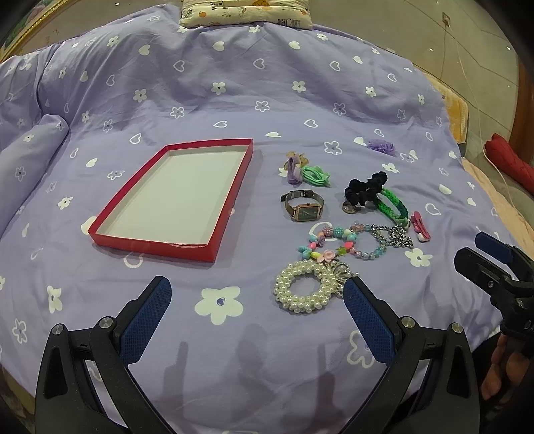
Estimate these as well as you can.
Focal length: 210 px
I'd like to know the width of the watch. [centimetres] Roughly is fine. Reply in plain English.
About 5 centimetres across.
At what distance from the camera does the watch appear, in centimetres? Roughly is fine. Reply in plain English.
It's about 27 centimetres away.
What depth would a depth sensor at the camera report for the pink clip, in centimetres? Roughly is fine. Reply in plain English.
Roughly 23 centimetres from the viewpoint.
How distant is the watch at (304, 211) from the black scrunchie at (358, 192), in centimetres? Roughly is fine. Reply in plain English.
approx 10 centimetres
